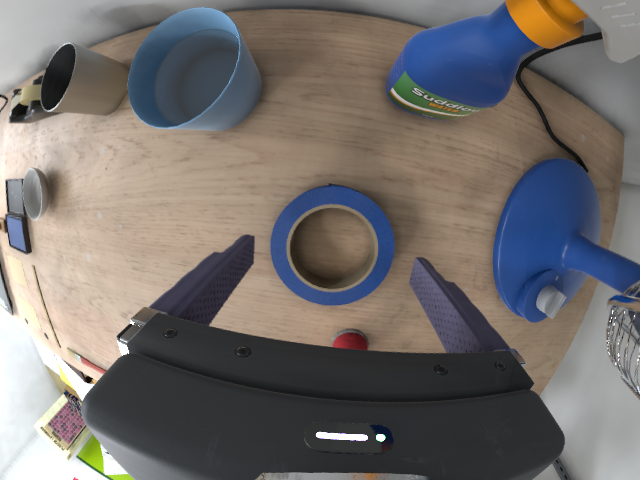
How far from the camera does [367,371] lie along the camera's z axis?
0.217 feet

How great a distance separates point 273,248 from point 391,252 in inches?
4.19

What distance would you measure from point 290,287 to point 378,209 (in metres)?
0.11

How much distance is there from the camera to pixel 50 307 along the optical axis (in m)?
0.32

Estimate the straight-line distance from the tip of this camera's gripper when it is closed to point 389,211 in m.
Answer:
0.08

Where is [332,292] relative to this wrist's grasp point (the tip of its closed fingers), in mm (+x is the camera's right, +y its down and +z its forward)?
(0, 33, 37)

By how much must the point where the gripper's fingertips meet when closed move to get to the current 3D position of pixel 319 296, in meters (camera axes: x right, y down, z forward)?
(-0.012, 0.037, 0.039)

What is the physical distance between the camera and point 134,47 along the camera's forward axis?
8.03 inches

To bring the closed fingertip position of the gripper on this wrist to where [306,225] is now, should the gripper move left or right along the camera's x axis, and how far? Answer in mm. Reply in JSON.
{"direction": "left", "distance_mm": 24}

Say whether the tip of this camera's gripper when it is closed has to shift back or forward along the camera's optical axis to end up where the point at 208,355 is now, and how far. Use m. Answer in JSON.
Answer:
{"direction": "back", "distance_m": 0.144}

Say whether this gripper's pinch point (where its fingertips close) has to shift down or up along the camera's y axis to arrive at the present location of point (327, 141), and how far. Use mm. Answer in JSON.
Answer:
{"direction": "up", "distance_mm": 107}

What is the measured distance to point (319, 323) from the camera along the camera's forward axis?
283 millimetres

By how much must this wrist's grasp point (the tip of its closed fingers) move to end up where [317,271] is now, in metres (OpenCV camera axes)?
(-0.014, 0.016, 0.059)

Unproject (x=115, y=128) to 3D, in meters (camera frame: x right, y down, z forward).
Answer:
(-0.248, -0.135, 0.232)

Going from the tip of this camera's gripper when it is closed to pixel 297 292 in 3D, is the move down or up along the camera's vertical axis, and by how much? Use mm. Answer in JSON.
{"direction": "down", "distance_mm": 34}

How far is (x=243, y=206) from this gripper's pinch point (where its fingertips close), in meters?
0.11

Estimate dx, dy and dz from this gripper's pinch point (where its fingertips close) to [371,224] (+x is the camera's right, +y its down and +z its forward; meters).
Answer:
(0.033, -0.030, 0.018)

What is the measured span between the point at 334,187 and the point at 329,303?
10.9 cm

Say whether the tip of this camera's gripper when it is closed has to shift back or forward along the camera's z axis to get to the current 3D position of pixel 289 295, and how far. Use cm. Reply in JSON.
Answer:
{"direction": "forward", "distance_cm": 6.8}

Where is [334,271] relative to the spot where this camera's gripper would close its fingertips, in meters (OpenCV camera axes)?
(0.003, 0.016, 0.058)
